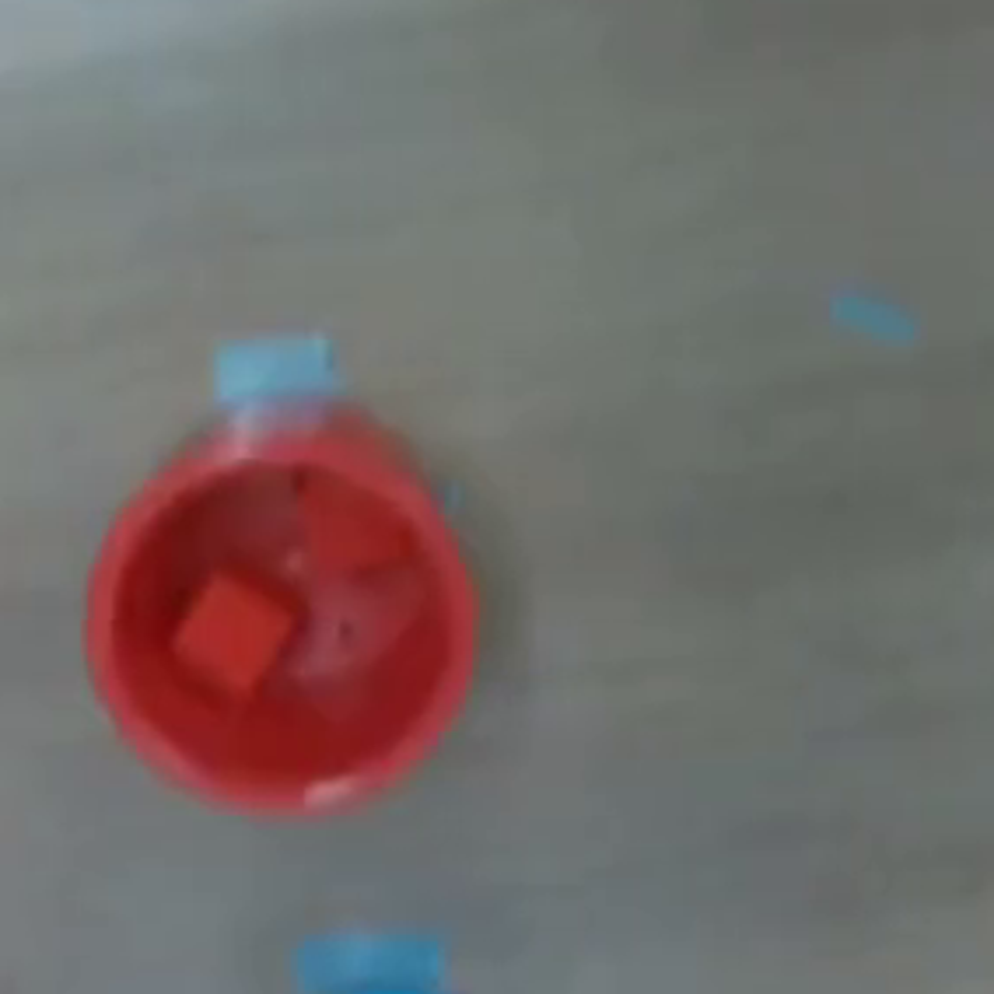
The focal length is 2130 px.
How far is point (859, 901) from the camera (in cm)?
61.5
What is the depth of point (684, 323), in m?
0.575
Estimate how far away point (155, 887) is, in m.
0.616
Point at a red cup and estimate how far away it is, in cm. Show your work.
Pixel: (278, 593)
Opposite edges: (175, 459), (390, 782)
Span in the image = √((390 − 175)² + (782 − 459)²) = 388 px
Actual span ≈ 9.8 cm
Distance = focal length × actual span ÷ span in the image = 2130 × 9.8 ÷ 388 = 53.8 cm
